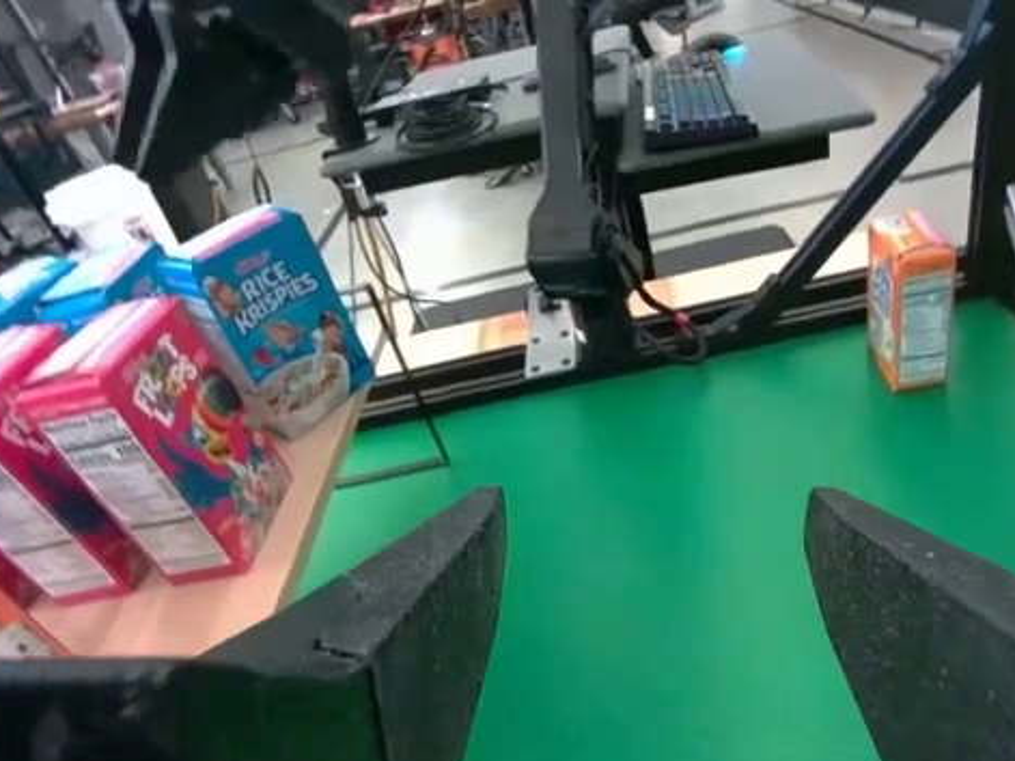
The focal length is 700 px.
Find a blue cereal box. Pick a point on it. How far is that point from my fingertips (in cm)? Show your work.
Where the fingertips would meet: at (659, 516), depth ≈ 11.0 cm
Blue cereal box: at (246, 272), depth ≈ 39.0 cm
Forward = object depth - fingertip depth = 39.0 - 11.0 = 28.0 cm
Right of the fingertips ≈ -20.5 cm
Down from the fingertips ≈ -8.7 cm
Distance = √(forward² + right² + down²) = √(28.0² + (-20.5)² + (-8.7)²) = 35.8 cm
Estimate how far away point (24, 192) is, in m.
3.455
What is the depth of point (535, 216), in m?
0.586
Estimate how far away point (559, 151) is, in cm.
58.1
